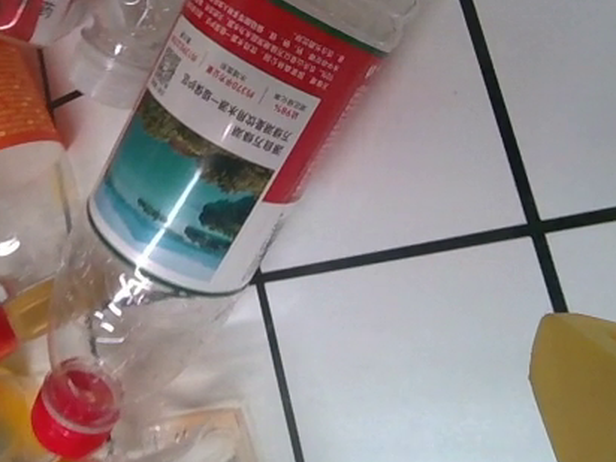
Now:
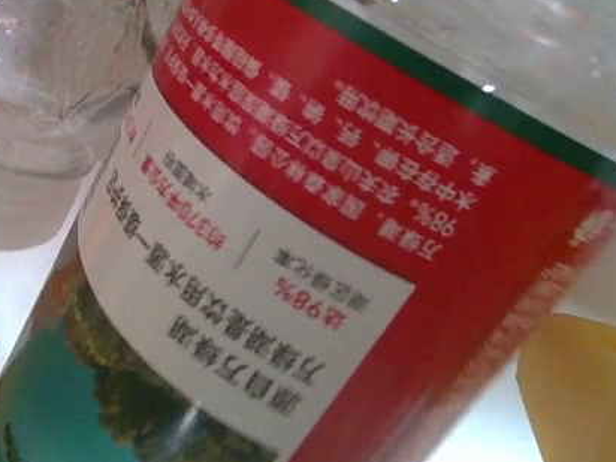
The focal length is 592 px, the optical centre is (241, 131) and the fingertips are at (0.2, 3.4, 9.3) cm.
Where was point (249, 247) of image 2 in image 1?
[264, 94]
